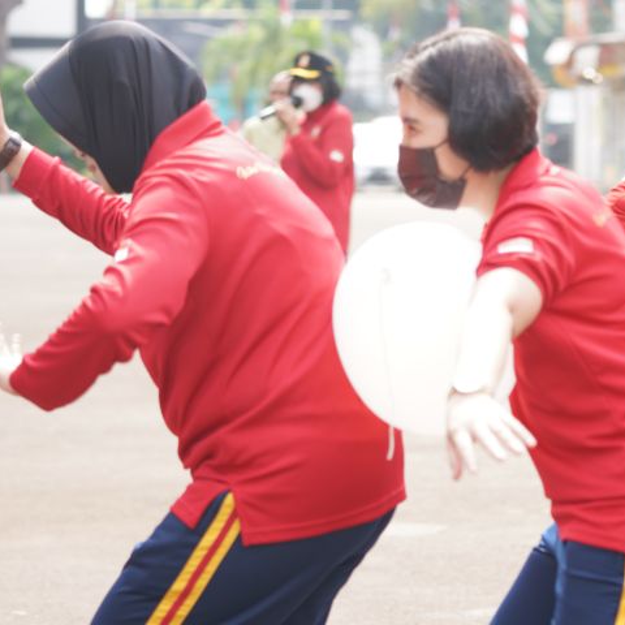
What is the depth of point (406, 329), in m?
3.658
